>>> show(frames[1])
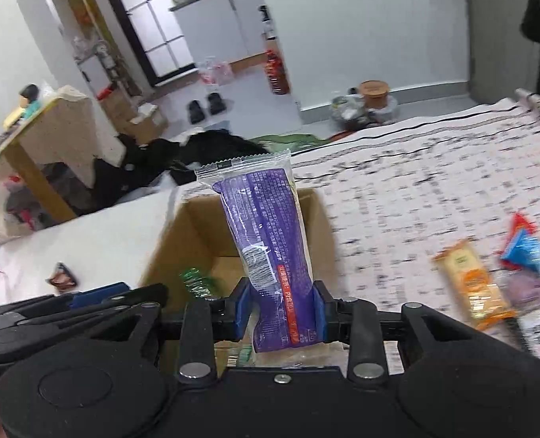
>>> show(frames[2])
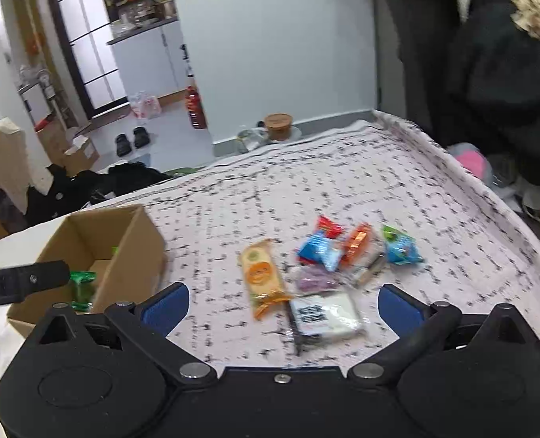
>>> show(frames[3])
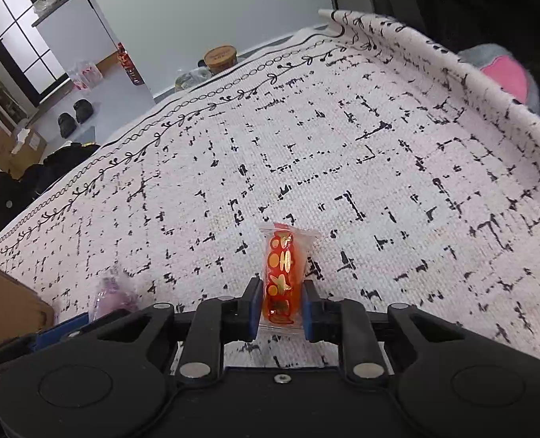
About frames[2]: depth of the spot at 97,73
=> approximately 240.6 cm
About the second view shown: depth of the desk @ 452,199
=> approximately 35.3 cm
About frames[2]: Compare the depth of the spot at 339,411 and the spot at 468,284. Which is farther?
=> the spot at 468,284
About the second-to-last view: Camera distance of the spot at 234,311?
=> approximately 31.9 cm
